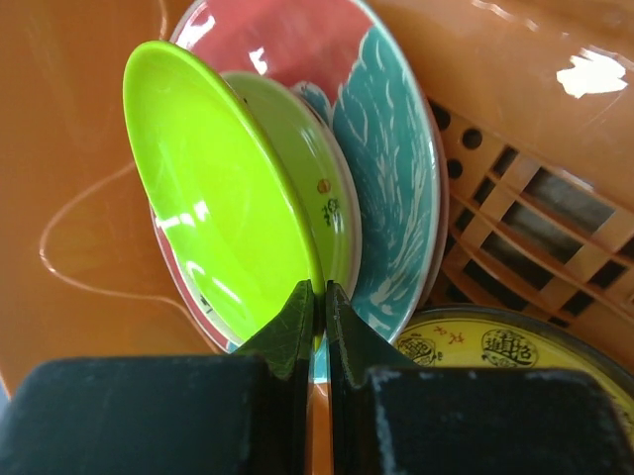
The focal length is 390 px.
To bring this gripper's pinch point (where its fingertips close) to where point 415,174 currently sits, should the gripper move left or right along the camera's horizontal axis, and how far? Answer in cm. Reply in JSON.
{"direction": "right", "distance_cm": 3.7}

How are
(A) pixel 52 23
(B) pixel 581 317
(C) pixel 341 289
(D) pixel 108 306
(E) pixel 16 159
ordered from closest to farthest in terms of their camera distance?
(C) pixel 341 289 → (B) pixel 581 317 → (A) pixel 52 23 → (E) pixel 16 159 → (D) pixel 108 306

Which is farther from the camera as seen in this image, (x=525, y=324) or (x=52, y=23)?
(x=52, y=23)

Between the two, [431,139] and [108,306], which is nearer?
[431,139]

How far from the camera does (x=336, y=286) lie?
0.135 metres

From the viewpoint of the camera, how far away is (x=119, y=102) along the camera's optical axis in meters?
0.242

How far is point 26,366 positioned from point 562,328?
10.68 inches

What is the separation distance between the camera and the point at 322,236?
0.565 ft

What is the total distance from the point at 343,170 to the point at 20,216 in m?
0.209

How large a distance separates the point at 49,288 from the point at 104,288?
3.1 cm

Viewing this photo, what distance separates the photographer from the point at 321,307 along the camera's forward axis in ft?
0.427

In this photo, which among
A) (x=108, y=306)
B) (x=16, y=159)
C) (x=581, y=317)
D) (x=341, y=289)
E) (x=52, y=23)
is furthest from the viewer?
(x=108, y=306)

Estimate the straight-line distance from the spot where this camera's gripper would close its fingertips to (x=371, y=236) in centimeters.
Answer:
4.5

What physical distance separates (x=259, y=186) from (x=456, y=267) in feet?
0.323

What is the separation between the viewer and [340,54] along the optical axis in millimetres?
168

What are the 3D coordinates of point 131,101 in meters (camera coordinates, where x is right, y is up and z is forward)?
(-0.090, 0.066, 0.180)

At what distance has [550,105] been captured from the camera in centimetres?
14.9

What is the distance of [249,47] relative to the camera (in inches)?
7.74

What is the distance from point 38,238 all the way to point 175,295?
0.093 meters

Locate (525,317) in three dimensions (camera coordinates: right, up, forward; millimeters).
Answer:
(78, -29, 150)

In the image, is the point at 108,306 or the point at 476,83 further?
the point at 108,306

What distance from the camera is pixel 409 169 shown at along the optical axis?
156mm

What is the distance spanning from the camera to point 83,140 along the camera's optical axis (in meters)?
0.242

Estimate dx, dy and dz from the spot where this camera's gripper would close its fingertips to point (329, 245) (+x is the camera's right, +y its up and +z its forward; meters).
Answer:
(0.003, 0.017, 0.022)

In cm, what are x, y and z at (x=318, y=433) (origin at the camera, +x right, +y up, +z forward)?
(-0.4, -12.0, 24.4)

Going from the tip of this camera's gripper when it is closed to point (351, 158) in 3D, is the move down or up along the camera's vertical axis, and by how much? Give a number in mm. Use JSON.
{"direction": "up", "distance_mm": 58}

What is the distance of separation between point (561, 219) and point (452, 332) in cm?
6.5
